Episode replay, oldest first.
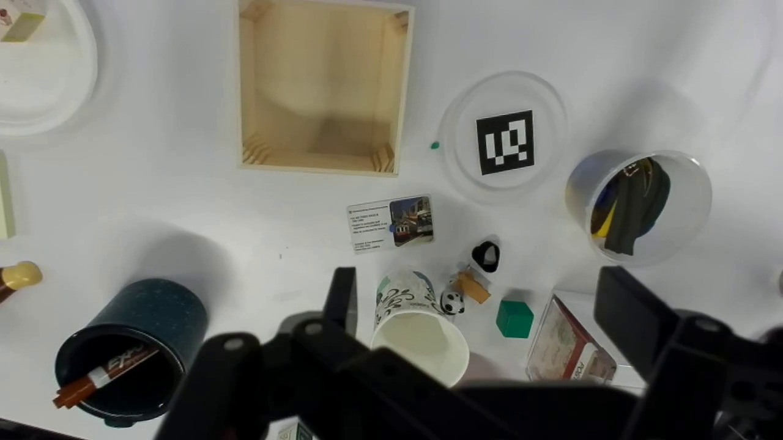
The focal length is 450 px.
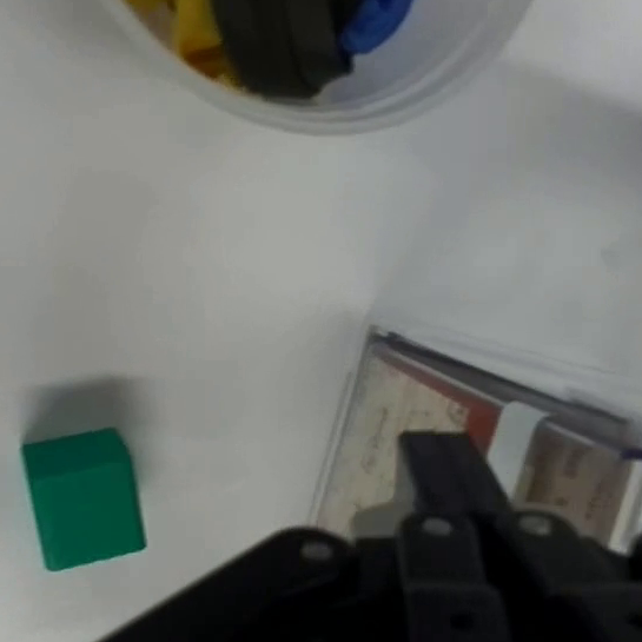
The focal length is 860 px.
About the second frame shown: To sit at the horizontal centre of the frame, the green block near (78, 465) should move right.
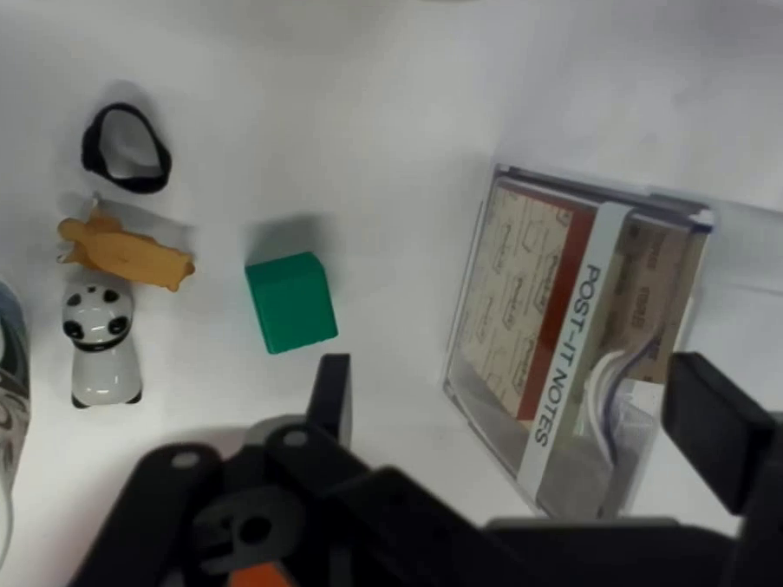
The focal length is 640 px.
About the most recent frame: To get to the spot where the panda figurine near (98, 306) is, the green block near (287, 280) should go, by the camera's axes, 2.7 inches left, 0.4 inches down and 0.4 inches back.
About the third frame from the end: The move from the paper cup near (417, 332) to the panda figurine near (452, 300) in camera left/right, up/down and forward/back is 1.5 inches right, 1.3 inches up and 0.2 inches forward.
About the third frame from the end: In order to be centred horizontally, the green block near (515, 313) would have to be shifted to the left.
